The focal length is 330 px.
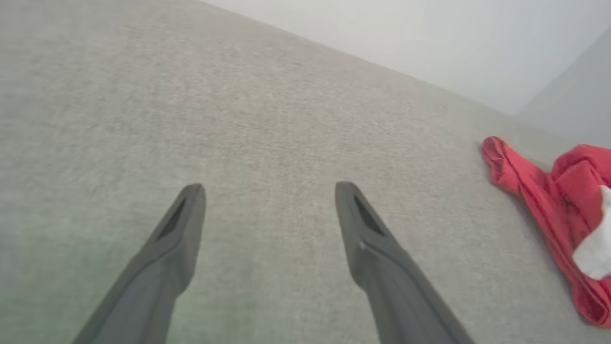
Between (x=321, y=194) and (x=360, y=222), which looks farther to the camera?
(x=321, y=194)

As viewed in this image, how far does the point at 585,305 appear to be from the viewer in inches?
9.86

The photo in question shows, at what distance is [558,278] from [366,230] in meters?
0.254

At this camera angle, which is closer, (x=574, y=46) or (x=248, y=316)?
(x=248, y=316)

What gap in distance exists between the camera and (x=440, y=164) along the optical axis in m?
0.286

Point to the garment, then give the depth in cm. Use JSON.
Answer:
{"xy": [583, 181], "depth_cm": 28.0}

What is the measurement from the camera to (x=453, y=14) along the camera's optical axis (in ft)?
1.794

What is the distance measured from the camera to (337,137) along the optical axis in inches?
9.98

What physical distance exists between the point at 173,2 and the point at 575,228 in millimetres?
411

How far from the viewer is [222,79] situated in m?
0.246

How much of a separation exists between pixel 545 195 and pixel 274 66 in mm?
260

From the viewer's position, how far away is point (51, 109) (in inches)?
6.74

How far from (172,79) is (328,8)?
0.361 meters

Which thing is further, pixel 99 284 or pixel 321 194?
pixel 321 194

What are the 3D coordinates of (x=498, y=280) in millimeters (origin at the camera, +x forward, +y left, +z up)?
(233, -127, -71)

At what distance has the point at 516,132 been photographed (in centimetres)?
41.0

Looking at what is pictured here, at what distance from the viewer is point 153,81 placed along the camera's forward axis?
215 millimetres

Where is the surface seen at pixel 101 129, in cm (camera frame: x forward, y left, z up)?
(17.6, 11.7, 2.4)
